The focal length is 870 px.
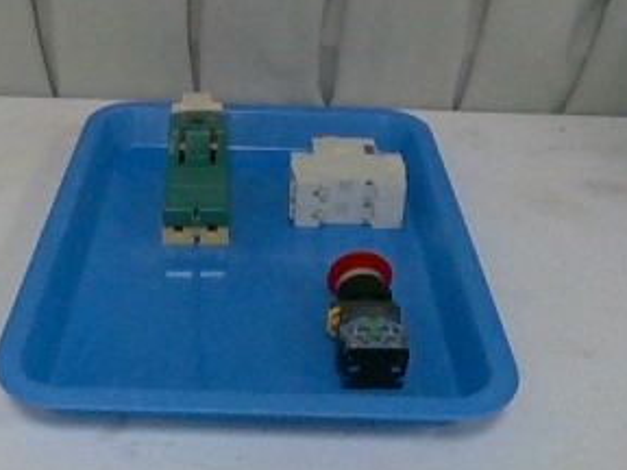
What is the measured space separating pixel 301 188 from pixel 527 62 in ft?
0.870

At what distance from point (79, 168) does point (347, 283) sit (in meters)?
0.209

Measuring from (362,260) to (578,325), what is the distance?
137 mm

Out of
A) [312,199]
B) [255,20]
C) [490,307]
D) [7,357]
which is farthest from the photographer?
[255,20]

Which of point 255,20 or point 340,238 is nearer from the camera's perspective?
point 340,238

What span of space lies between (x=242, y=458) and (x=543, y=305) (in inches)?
8.69

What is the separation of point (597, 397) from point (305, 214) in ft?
0.704

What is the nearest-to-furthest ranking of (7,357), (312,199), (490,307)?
1. (7,357)
2. (490,307)
3. (312,199)

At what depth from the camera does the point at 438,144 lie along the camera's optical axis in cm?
72.1

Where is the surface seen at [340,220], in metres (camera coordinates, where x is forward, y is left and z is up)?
(0.598, -0.018, 0.010)

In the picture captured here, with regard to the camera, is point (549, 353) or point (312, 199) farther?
point (312, 199)

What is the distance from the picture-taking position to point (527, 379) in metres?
0.494

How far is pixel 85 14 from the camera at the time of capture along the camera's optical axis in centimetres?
67.4

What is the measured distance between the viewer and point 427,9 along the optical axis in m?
0.693

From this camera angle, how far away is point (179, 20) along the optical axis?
0.681m

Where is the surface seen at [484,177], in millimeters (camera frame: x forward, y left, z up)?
(680, -130, 45)

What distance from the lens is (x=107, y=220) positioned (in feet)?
1.925

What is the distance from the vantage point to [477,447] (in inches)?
17.73

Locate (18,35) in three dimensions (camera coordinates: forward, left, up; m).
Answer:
(0.685, 0.241, 0.163)

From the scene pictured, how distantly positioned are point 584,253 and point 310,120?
0.227 metres

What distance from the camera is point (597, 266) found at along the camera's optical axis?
1.935 ft

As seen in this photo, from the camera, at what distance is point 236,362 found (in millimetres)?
483

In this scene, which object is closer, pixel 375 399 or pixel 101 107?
pixel 375 399
